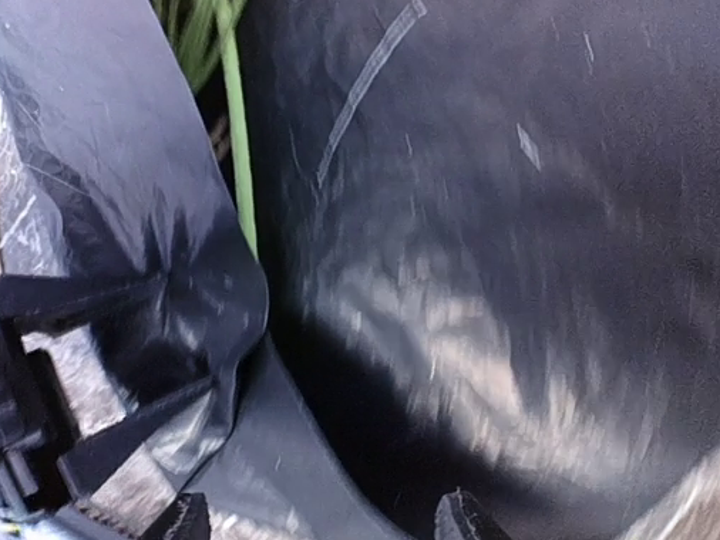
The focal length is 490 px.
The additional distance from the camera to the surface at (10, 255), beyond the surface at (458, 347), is 6.0 in.
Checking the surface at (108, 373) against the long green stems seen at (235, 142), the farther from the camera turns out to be the surface at (108, 373).
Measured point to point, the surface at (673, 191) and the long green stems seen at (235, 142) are 6.5 in apart.
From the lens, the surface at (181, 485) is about 9.3 in away.
